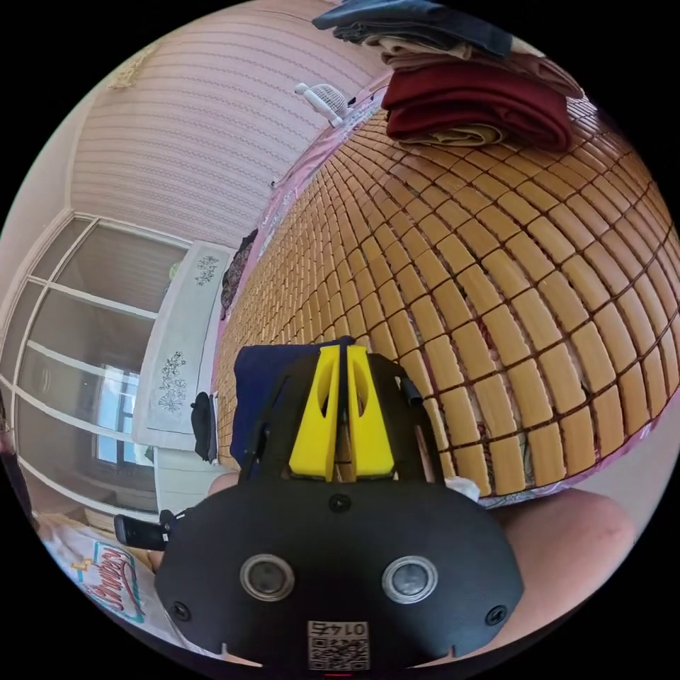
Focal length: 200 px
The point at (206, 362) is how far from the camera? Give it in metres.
About 1.236 metres

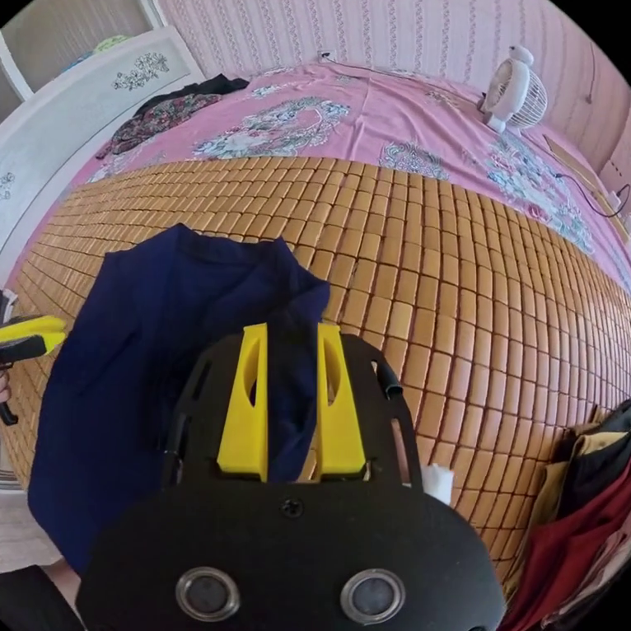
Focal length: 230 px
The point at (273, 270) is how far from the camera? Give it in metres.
About 0.245 metres

